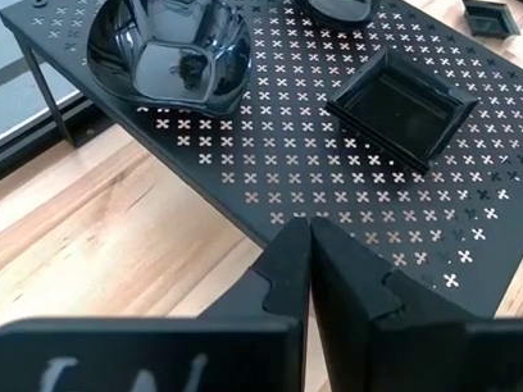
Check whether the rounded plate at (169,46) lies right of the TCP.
no
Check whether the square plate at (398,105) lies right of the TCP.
yes
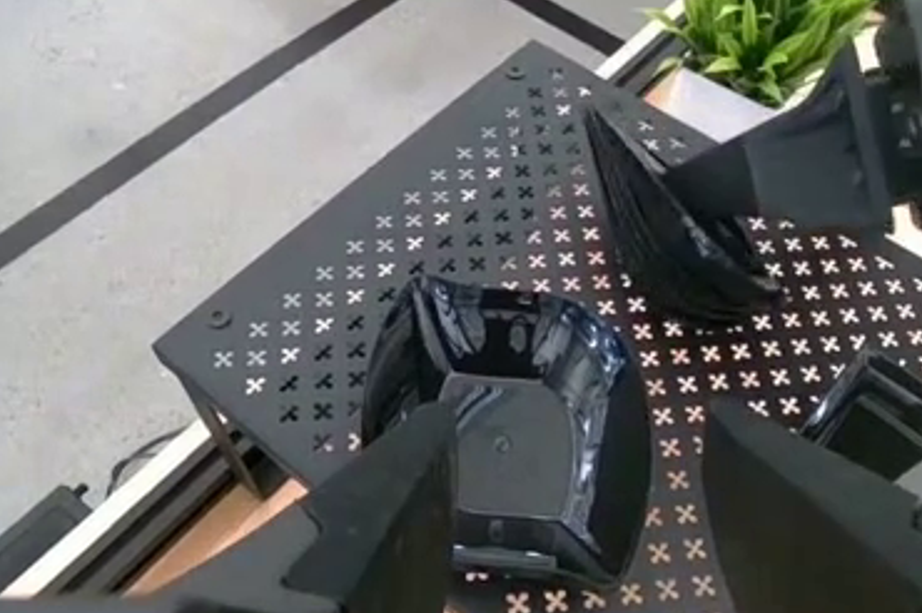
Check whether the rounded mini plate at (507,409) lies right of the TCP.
no
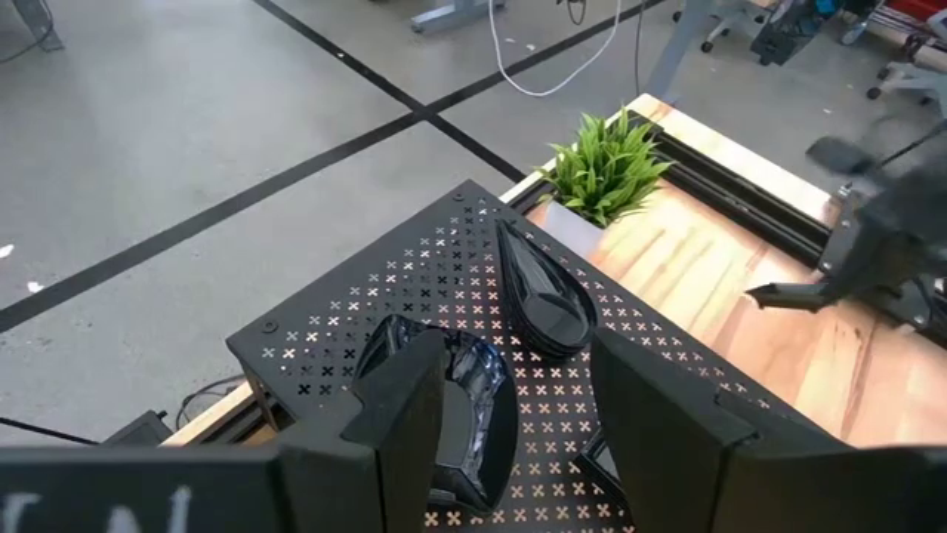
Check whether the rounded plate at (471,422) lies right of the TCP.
no
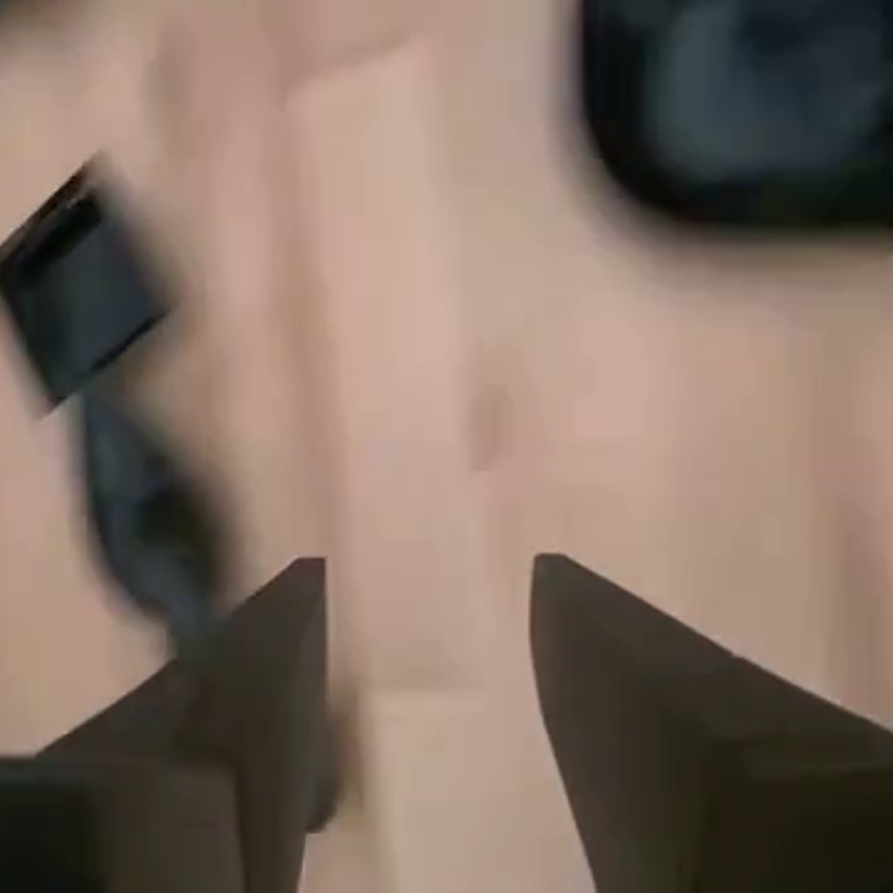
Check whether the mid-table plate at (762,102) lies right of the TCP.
yes
